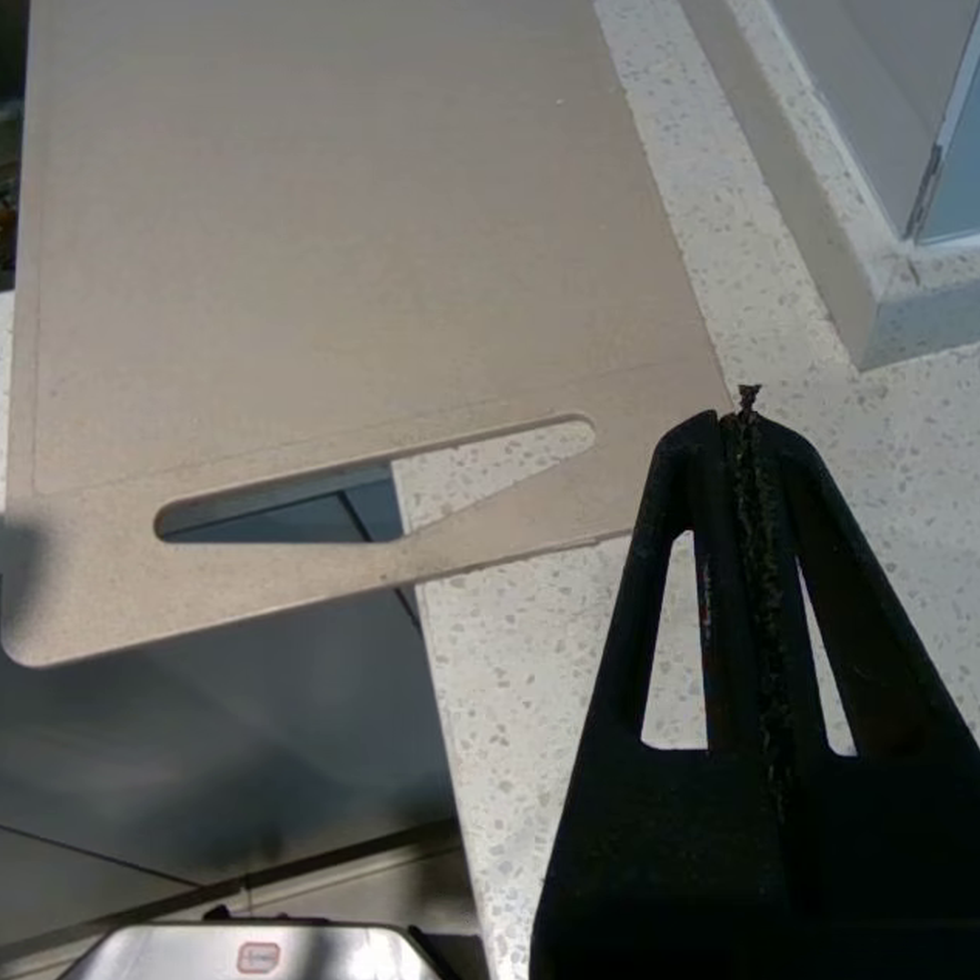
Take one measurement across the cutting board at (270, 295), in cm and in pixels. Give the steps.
True span ≈ 26.0 cm
Endpoints: (14, 295), (696, 295)
Apparent span = 696 - 14 = 682 px
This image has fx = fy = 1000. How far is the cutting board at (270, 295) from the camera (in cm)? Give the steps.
Depth = focal length × true span / apparent span = 1000 × 26.0 / 682 = 38.1 cm
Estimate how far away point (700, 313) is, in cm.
36.6
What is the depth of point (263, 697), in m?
0.571
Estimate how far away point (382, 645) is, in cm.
52.6
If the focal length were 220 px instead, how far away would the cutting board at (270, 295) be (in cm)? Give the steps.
Depth = focal length × true span / apparent span = 220 × 26.0 / 682 = 8.4 cm
